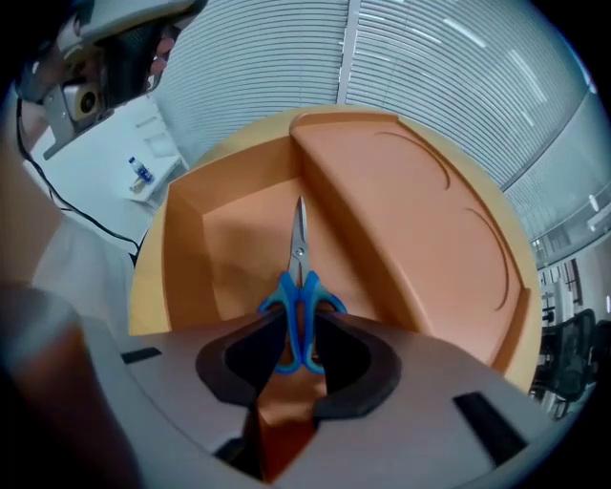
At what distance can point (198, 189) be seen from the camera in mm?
123

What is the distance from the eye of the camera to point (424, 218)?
80 mm

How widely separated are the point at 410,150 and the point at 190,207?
0.761 ft

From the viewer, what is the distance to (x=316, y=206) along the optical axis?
0.144 metres

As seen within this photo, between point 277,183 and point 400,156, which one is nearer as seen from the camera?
point 400,156

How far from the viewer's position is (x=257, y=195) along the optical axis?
15.3 centimetres

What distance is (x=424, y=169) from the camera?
0.321 ft

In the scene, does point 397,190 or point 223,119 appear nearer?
point 397,190

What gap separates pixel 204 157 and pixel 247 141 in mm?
83

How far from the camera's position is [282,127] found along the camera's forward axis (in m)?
0.245

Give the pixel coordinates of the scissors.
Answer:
[299, 282]

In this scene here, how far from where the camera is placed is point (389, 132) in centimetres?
11.8

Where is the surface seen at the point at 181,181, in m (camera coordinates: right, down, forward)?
(-0.118, -0.057, 0.108)

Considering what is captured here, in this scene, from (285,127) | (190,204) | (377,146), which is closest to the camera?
(377,146)

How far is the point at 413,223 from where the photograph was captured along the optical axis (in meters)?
0.078

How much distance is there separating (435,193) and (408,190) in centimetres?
2.9

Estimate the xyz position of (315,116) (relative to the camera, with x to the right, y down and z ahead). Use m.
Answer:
(0.010, -0.114, 0.108)

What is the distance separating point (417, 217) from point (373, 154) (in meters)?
0.062
